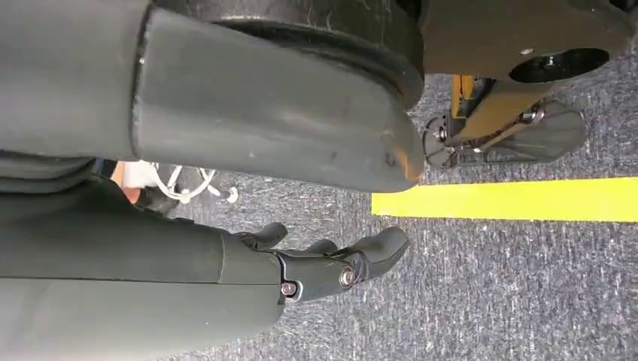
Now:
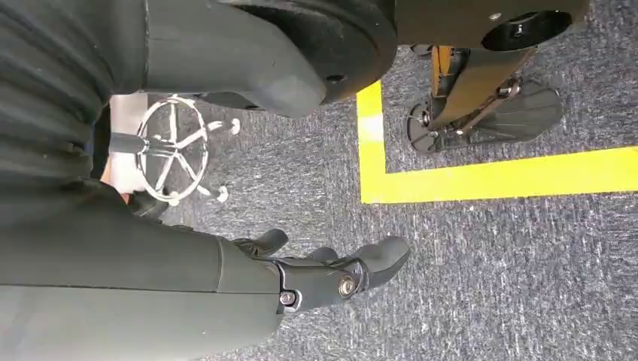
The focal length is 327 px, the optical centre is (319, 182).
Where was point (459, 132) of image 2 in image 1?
[476, 150]
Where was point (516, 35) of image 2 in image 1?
[546, 67]
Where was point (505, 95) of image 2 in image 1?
[528, 120]
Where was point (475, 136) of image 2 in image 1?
[492, 155]
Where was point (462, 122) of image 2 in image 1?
[480, 141]
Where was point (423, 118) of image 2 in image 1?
[440, 133]
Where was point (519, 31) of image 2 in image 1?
[550, 63]
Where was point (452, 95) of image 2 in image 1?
[472, 118]
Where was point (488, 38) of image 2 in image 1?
[516, 70]
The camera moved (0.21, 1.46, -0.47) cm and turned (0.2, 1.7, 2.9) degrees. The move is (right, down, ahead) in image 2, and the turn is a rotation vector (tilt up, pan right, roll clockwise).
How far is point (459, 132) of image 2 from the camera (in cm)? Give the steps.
In image 1: (476, 150)
Lens distortion: small
Without the rotation = (476, 150) rotated by (-0.2, -1.7, -2.9) degrees = (462, 144)
Parallax in y = 144 − 132 = 12 px
Pixels from centre = 144 − 182 = -38 px
Depth = (focal length × move down − pixels from centre × move ahead) / parallax = (327 × 1.46 − (-38) × (-0.47)) / 12 = (477.42 − 17.86) / 12 = 459.56 / 12 = 38.3 cm
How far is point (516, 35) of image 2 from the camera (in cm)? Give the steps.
In image 1: (546, 67)
Lens distortion: small
Without the rotation = (546, 67) rotated by (-0.2, -1.7, -2.9) degrees = (526, 60)
Parallax in y = 60 − 35 = 25 px
Pixels from centre = 60 − 182 = -122 px
Depth = (focal length × move down − pixels from centre × move ahead) / parallax = (327 × 1.46 − (-122) × (-0.47)) / 25 = (477.42 − 57.34) / 25 = 420.08 / 25 = 16.8 cm
